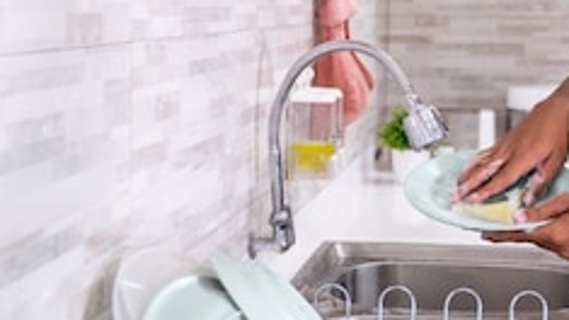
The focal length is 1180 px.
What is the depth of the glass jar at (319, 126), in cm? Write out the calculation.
Edges: (315, 86), (315, 178)
True size ≈ 15.6 cm
Apparent size = 178 - 86 = 92 px
Depth = focal length · true size / apparent size = 1180 · 15.6 / 92 = 200.1 cm
